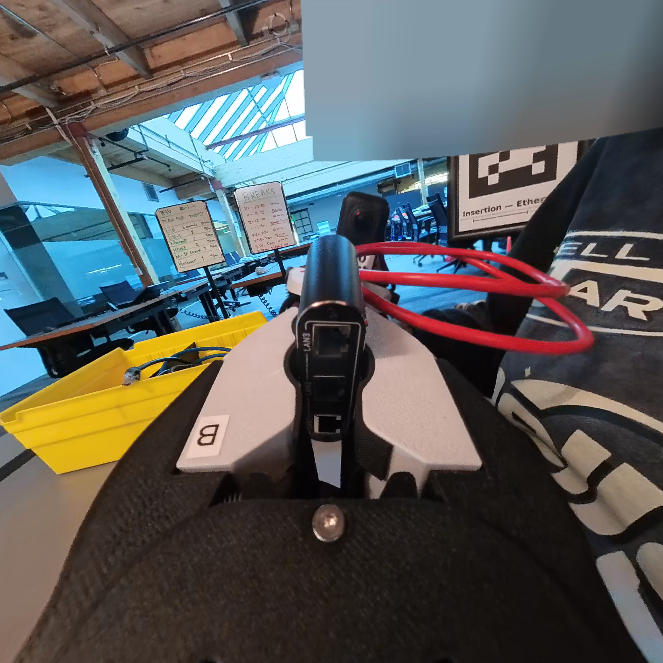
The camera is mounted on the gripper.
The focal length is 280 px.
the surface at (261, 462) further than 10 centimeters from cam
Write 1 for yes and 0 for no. 0
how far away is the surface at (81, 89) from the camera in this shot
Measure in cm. 350.5
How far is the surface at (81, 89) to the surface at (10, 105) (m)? 0.936
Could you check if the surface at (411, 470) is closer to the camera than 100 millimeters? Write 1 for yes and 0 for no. 1
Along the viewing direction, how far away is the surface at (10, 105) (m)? 3.527
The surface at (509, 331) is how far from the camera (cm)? 32.5
